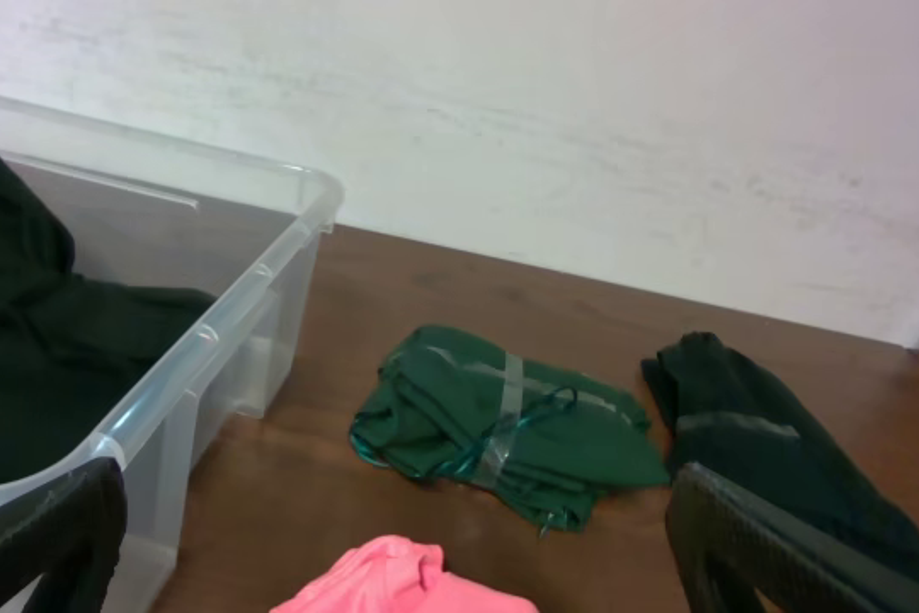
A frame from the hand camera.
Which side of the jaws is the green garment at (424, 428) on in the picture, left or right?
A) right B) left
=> A
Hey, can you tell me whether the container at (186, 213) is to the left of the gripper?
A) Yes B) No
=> A
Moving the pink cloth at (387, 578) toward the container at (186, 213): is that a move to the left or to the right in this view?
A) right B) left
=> B
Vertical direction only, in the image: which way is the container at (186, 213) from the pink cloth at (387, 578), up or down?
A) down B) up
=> B
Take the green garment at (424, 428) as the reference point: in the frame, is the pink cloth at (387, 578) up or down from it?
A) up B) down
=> B
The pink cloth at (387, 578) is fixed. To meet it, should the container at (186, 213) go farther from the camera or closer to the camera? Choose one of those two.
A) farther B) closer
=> B
